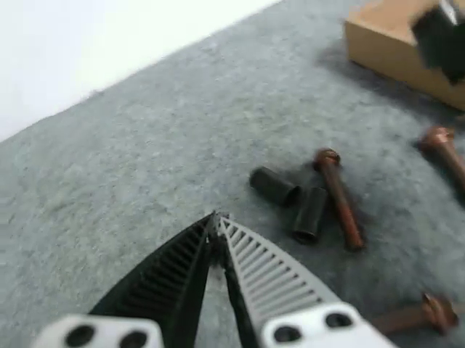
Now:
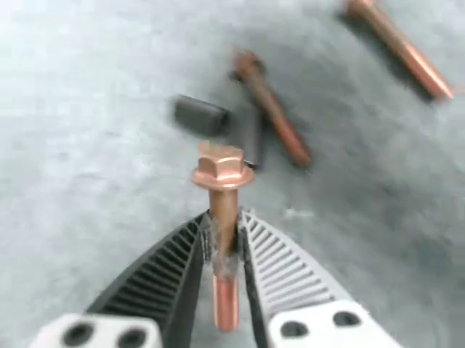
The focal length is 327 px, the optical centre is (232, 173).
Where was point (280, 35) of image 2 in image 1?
[360, 147]
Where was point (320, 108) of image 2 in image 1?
[383, 209]
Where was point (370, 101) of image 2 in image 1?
[431, 215]
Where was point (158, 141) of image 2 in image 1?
[232, 197]
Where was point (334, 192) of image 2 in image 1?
[381, 283]
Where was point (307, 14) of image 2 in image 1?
[387, 137]
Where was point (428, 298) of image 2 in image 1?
out of view
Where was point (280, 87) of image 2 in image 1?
[350, 183]
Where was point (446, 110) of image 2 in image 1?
out of view
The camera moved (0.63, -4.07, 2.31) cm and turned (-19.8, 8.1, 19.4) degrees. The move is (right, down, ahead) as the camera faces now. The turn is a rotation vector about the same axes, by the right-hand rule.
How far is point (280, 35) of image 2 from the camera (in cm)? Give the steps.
Same point in image 1: (360, 147)
Lens distortion: small
Corrected for the turn = (360, 147) rotated by (19.8, -8.1, -19.4) degrees = (284, -7)
Shift in y = -7 − 35 = -42 px
Pixels from centre = -7 − 173 = -180 px
Depth = (focal length × move down − pixels from centre × move ahead) ÷ shift = (327 × (-4.07) − (-180) × 2.31) ÷ (-42) = (-1330.89 − (-415.8)) ÷ (-42) = -915.09 ÷ (-42) = 21.8 cm
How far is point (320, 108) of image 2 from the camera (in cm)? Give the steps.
Same point in image 1: (383, 209)
Lens distortion: small
Corrected for the turn = (383, 209) rotated by (19.8, -8.1, -19.4) degrees = (320, 52)
Shift in y = 52 − 108 = -56 px
Pixels from centre = 52 − 173 = -121 px
Depth = (focal length × move down − pixels from centre × move ahead) ÷ shift = (327 × (-4.07) − (-121) × 2.31) ÷ (-56) = (-1330.89 − (-279.51)) ÷ (-56) = -1051.38 ÷ (-56) = 18.8 cm
